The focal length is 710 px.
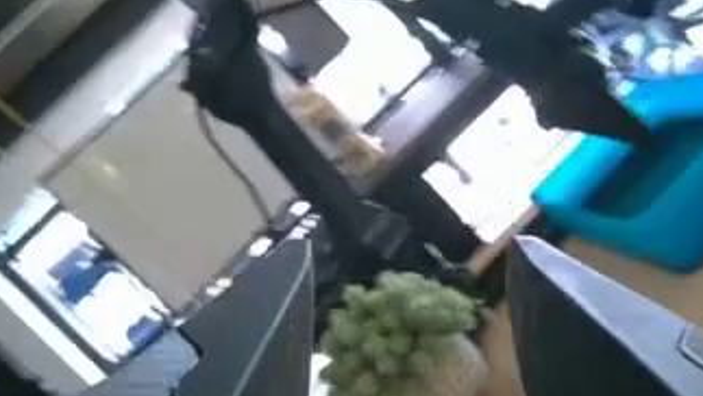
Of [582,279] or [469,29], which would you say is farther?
[469,29]

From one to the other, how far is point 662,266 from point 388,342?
0.772 ft

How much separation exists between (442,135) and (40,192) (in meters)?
2.644

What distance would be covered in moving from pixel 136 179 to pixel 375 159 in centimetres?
231.6

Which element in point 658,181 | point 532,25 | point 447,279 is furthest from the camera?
point 447,279

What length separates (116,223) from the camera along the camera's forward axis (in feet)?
10.768

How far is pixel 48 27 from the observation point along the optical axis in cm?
323.0

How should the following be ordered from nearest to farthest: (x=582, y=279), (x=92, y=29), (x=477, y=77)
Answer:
(x=582, y=279), (x=477, y=77), (x=92, y=29)

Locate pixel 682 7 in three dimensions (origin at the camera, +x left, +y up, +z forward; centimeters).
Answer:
(-158.2, 91.2, 332.2)

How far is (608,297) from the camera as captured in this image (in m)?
0.084

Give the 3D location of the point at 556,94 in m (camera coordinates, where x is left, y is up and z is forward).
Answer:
(-0.158, 0.080, 0.542)

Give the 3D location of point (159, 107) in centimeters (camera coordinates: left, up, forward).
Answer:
(88.0, 41.8, 323.3)

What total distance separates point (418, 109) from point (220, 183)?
2101mm

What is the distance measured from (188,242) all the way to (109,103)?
0.750 m

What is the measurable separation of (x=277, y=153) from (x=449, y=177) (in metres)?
0.504

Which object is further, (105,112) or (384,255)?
(105,112)

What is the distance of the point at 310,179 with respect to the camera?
75.4cm

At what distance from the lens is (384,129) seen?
4.455ft

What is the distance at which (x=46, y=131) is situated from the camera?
3.294 meters

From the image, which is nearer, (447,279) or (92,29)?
(447,279)

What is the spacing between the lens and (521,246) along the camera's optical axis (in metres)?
0.103

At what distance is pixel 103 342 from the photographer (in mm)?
3411

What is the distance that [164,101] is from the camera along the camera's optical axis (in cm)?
322.9
